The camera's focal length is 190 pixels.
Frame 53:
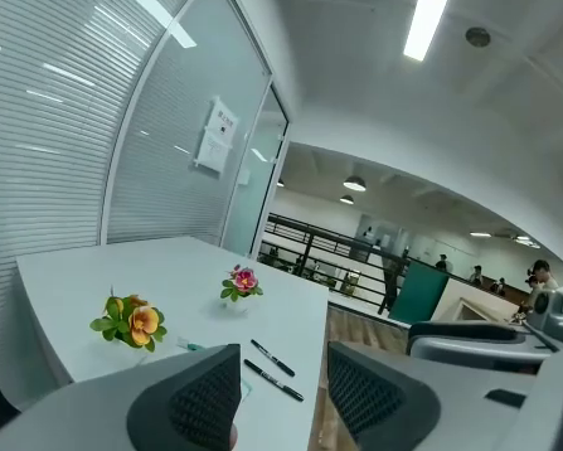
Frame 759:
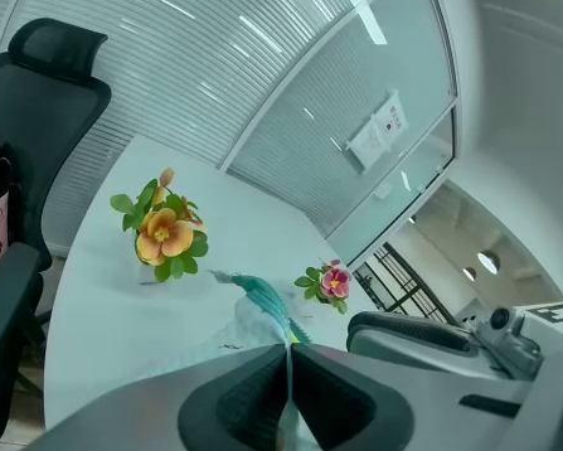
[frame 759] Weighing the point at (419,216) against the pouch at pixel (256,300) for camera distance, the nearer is the pouch at pixel (256,300).
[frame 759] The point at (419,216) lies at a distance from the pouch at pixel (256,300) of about 4.06 meters.
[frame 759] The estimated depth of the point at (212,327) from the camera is 0.25 meters.
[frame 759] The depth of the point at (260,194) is 0.92 meters.
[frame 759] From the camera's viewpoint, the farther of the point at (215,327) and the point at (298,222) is the point at (298,222).
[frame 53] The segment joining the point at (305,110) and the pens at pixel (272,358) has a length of 3.09 meters.
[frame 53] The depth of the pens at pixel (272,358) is 0.37 meters.
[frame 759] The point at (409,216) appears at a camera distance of 2.10 meters.
